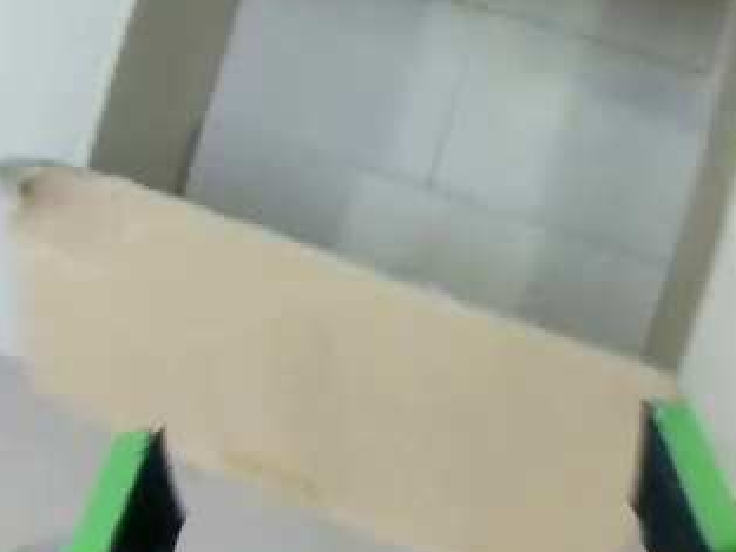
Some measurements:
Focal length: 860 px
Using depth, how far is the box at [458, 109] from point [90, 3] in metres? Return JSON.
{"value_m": 0.180}
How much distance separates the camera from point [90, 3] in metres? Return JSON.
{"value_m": 0.337}
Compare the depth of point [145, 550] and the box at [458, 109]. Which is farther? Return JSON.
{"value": "box at [458, 109]"}
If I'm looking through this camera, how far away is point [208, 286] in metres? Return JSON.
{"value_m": 0.276}
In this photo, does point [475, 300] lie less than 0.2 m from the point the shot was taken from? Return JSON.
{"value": false}
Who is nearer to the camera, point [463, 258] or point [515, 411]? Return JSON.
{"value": "point [515, 411]"}
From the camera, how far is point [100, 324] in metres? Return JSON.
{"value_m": 0.310}
